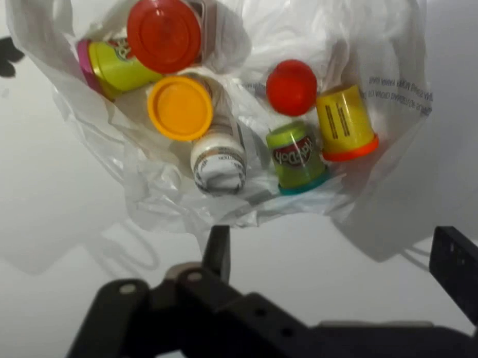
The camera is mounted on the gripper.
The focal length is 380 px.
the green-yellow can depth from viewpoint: 33.4 centimeters
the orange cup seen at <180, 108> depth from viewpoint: 29.9 centimeters
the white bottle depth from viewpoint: 28.9 centimeters
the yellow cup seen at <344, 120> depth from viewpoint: 31.8 centimeters
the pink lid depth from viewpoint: 28.9 centimeters
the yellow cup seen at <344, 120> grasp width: 4.2 centimeters
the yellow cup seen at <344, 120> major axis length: 6.0 centimeters
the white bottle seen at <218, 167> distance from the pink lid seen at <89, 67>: 12.5 centimeters
